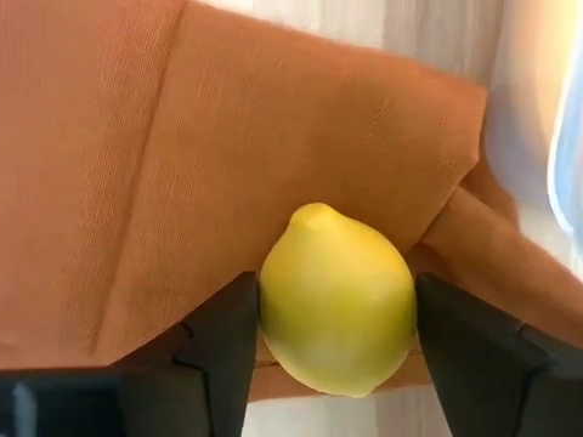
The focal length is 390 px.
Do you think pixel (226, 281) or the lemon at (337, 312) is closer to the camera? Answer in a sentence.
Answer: The lemon at (337, 312) is the nearer one.
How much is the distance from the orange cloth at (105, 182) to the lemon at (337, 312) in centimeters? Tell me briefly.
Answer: Estimated: 7.2 centimeters.
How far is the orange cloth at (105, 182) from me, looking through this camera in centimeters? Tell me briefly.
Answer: Roughly 11.0 centimeters from the viewpoint.
